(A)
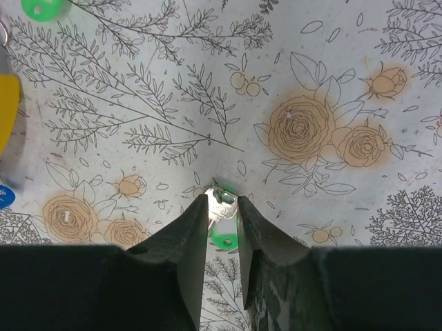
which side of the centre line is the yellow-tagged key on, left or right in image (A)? left
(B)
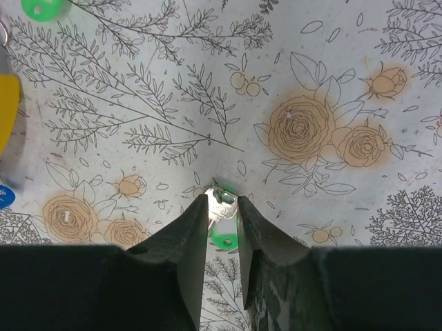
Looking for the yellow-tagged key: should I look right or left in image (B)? left
